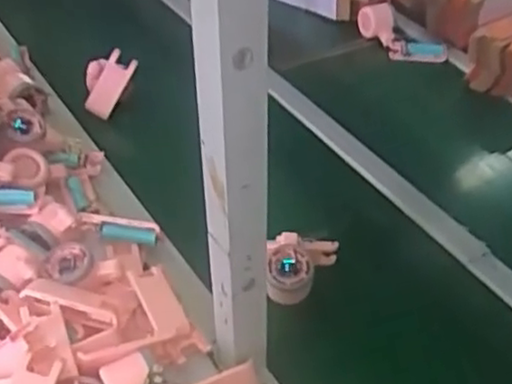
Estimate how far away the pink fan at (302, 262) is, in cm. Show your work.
Opposite edges: (291, 231), (291, 305)
Actual size ≈ 8.8 cm
Size in the image = 305 - 231 = 74 px
Focal length ≈ 680 px
Depth = focal length × actual size / size in the image = 680 × 8.8 / 74 = 80.9 cm
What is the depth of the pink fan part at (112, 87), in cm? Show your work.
Opposite edges: (120, 50), (86, 110)
Actual size ≈ 10.5 cm
Size in the image = √((120 - 86)² + (110 - 50)²) = 69 px
Depth = focal length × actual size / size in the image = 680 × 10.5 / 69 = 103.5 cm
